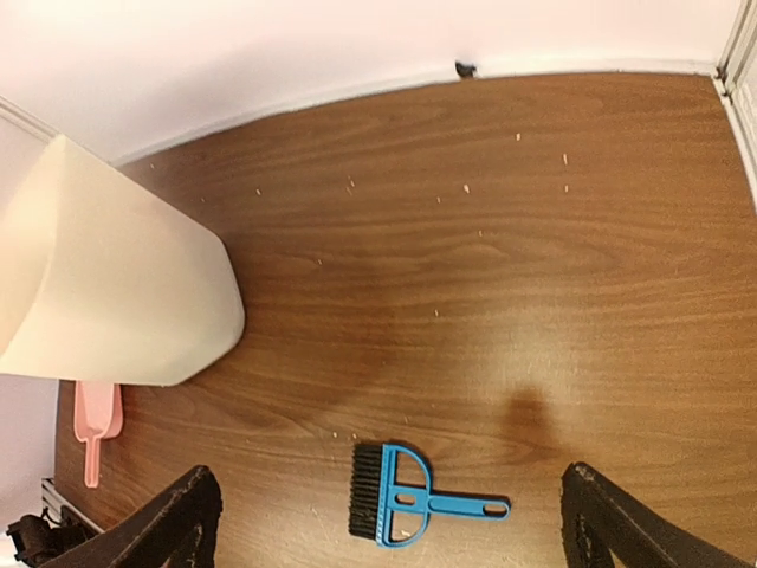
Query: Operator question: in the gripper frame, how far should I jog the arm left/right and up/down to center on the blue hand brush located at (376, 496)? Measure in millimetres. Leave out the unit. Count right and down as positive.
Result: (-10, 249)
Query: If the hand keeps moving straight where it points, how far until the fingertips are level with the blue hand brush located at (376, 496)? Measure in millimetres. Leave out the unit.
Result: 180
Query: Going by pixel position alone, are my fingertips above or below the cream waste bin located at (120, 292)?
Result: Below
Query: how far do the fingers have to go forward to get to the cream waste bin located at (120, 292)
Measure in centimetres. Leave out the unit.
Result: 19.6
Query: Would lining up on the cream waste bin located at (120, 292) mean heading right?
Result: No
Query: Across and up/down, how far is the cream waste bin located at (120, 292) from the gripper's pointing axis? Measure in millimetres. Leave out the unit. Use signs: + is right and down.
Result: (-224, 37)
